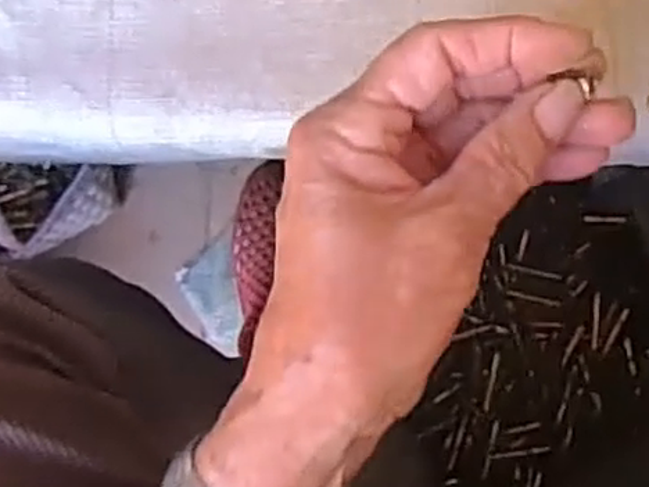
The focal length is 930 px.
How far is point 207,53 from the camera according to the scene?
39.2 cm

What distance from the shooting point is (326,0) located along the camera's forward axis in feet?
1.285

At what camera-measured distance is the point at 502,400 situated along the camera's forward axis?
64.2 cm

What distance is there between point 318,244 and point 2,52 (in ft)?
0.685

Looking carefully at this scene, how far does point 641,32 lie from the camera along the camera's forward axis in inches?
14.48

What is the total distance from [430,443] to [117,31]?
0.375 metres

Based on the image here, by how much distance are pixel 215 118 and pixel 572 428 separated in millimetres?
368

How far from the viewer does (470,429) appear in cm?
64.5

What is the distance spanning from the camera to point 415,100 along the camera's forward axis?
272 millimetres

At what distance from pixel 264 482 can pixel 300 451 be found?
0.015 m

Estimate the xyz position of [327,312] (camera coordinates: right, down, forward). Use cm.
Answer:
(0.1, 1.9, 26.0)

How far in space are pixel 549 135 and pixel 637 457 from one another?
31.4 centimetres

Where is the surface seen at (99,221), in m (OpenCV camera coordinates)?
(-0.190, -0.020, 0.805)

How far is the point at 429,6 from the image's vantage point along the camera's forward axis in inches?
15.24

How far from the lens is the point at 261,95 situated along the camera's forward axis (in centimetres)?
38.7

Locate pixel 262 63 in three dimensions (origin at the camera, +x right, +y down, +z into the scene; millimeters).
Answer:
(-25, -76, 389)

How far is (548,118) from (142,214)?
1.951 feet

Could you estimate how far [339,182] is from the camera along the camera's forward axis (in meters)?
0.265
